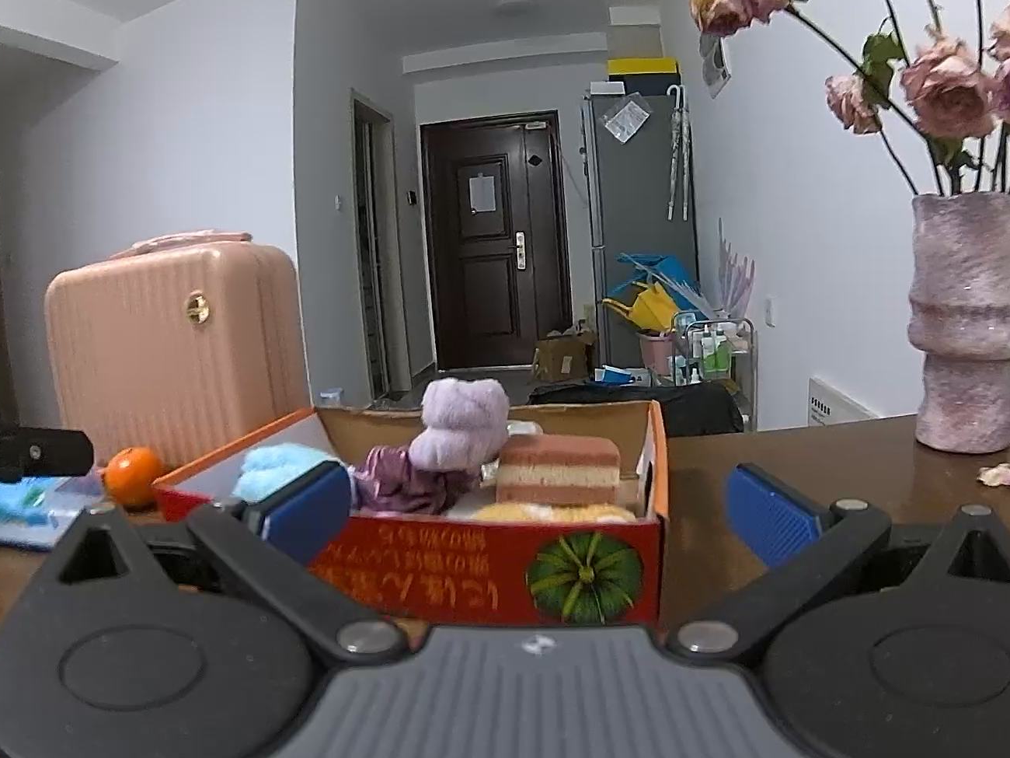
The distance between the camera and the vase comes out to four hundred four millimetres.
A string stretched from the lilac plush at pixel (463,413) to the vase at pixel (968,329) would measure four hundred twenty-seven millimetres.
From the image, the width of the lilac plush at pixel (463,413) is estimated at forty-seven millimetres.
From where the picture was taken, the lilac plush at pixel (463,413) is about three hundred thirteen millimetres away.
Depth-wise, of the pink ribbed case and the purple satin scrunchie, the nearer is the purple satin scrunchie.
